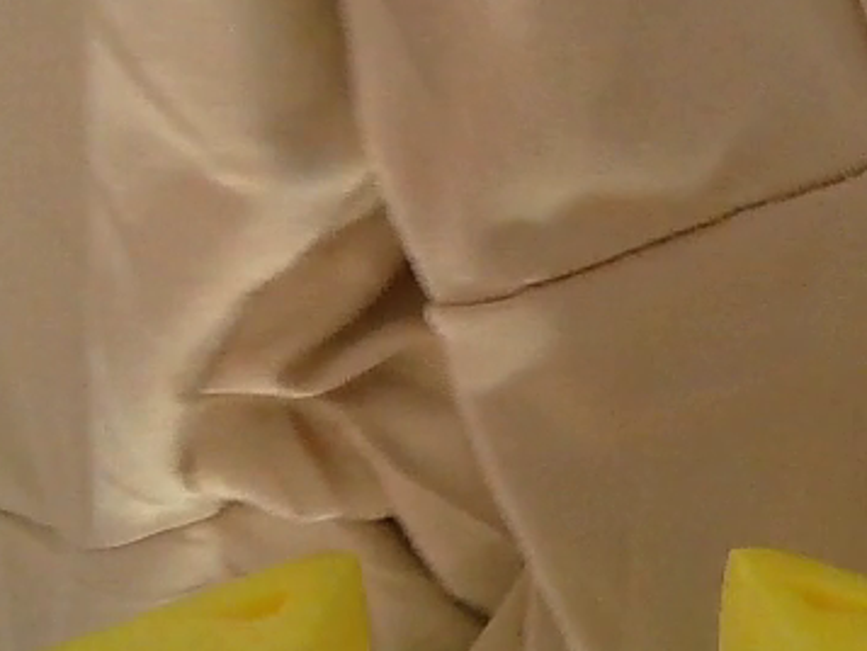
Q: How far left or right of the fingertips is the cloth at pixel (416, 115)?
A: 1.4 cm to the left, approximately.
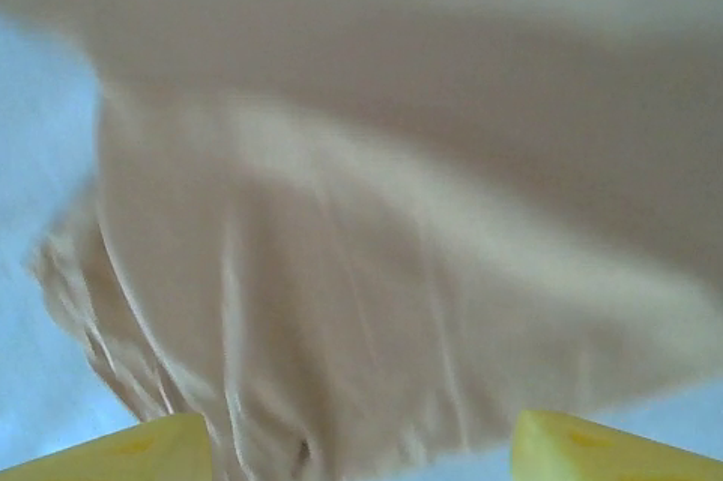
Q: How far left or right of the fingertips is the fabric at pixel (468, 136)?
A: 2.6 cm to the right, approximately.
